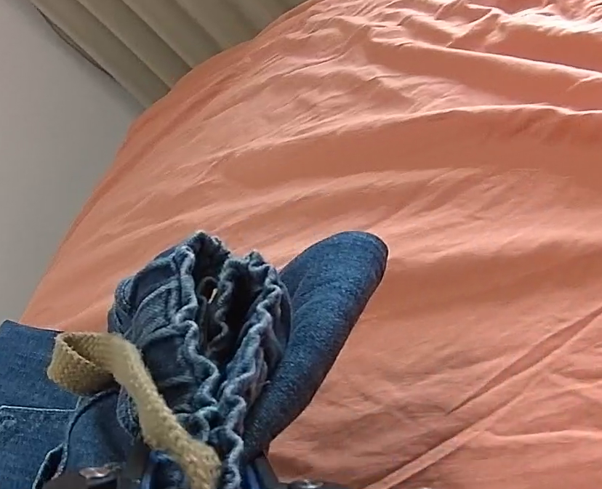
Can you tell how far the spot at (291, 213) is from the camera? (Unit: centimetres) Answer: 49.9cm
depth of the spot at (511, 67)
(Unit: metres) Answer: 0.435m
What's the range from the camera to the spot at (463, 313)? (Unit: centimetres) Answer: 31.3cm
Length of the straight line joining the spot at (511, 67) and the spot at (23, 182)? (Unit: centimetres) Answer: 140.6cm
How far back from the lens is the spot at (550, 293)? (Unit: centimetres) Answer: 28.3cm
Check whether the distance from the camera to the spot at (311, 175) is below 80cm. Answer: yes
